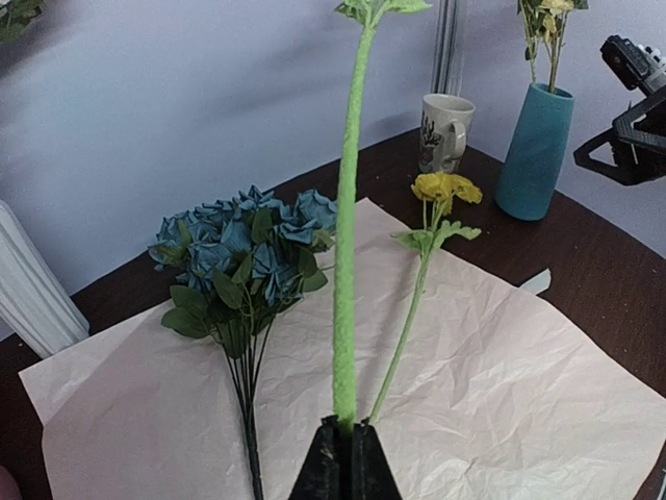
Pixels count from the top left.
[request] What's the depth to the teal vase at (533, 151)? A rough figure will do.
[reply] 44 cm
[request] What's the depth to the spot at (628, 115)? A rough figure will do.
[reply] 19 cm
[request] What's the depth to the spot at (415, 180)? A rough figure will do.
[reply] 55 cm
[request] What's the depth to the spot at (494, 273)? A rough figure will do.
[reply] 44 cm
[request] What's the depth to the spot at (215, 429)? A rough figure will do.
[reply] 28 cm
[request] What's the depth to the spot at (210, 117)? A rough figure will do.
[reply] 44 cm
